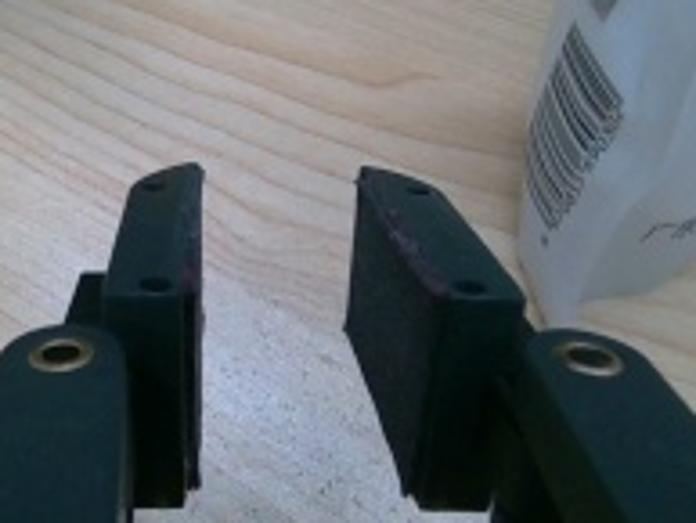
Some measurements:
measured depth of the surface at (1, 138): 17.3 cm.
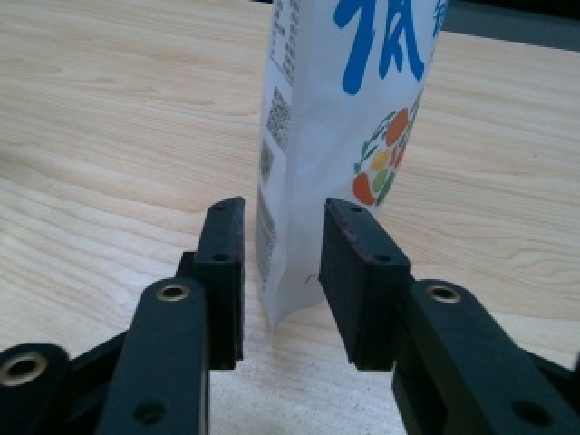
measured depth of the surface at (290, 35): 7.8 cm.
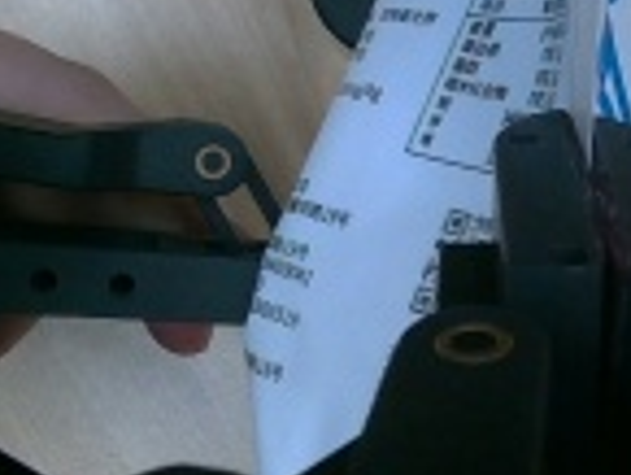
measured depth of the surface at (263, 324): 14.6 cm.
